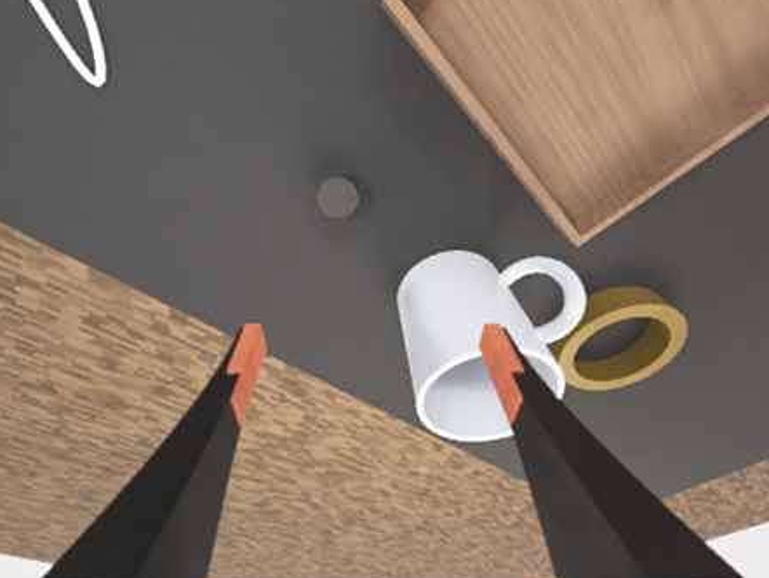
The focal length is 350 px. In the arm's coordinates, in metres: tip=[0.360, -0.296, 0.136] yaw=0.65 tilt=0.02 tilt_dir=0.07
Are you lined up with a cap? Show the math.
Cap: at (338, 194)
Spot straight below the gripper: (362, 204)
Gap right in the image ≈ -0.015 m
Gap up in the image ≈ 0.014 m
Image right, in the arm's axes = (cos(yaw), sin(yaw)) = (cos(0.65), sin(0.65)) = (0.796, 0.605)
Image up, in the arm's axes = (-sin(yaw), cos(yaw)) = (-0.605, 0.796)
Move = gap right × image right + gap up × image up = -0.015 × (0.796, 0.605) + 0.014 × (-0.605, 0.796) = (-0.020, 0.002) m
Target = tip + move = (0.360, -0.296) + (-0.020, 0.002) = (0.340, -0.294) m
Length of the move = √((-0.020)² + 0.002²) = 0.02010 m
Lined up (within 0.02 m)? 0.02010 ≥ 0.02, so no
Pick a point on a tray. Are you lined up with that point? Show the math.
Tray: at (604, 67)
Spot straight below the gripper: (362, 204)
Gap right in the image ≈ 0.135 m
Gap up in the image ≈ 0.078 m
Image right, in the arm's axes = (cos(yaw), sin(yaw)) = (cos(0.65), sin(0.65)) = (0.796, 0.605)
Image up, in the arm's axes = (-sin(yaw), cos(yaw)) = (-0.605, 0.796)
Move = gap right × image right + gap up × image up = 0.135 × (0.796, 0.605) + 0.078 × (-0.605, 0.796) = (0.060, 0.144) m
Target = tip + move = (0.360, -0.296) + (0.060, 0.144) = (0.420, -0.152) m
Length of the move = √(0.060² + 0.144²) = 0.156 m
Lined up (within 0.02 m)? 0.156 ≥ 0.02, so no
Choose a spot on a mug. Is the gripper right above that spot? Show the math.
Mug: at (451, 333)
Spot straight below the gripper: (362, 204)
Gap right in the image ≈ 0.049 m
Gap up in the image ≈ -0.045 m
Image right, in the arm's axes = (cos(yaw), sin(yaw)) = (cos(0.65), sin(0.65)) = (0.796, 0.605)
Image up, in the arm's axes = (-sin(yaw), cos(yaw)) = (-0.605, 0.796)
Move = gap right × image right + gap up × image up = 0.049 × (0.796, 0.605) + (-0.045) × (-0.605, 0.796) = (0.066, -0.006) m
Target = tip + move = (0.360, -0.296) + (0.066, -0.006) = (0.426, -0.302) m
Length of the move = √(0.066² + (-0.006)²) = 0.066 m
Lined up (within 0.02 m)? 0.066 ≥ 0.02, so no
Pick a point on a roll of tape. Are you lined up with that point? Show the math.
Roll of tape: at (635, 356)
Spot straight below the gripper: (362, 204)
Gap right in the image ≈ 0.249 m
Gap up in the image ≈ -0.143 m
Image right, in the arm's axes = (cos(yaw), sin(yaw)) = (cos(0.65), sin(0.65)) = (0.796, 0.605)
Image up, in the arm's axes = (-sin(yaw), cos(yaw)) = (-0.605, 0.796)
Move = gap right × image right + gap up × image up = 0.249 × (0.796, 0.605) + (-0.143) × (-0.605, 0.796) = (0.285, 0.037) m
Target = tip + move = (0.360, -0.296) + (0.285, 0.037) = (0.645, -0.259) m
Length of the move = √(0.285² + 0.037²) = 0.287 m
Lined up (within 0.02 m)? 0.287 ≥ 0.02, so no
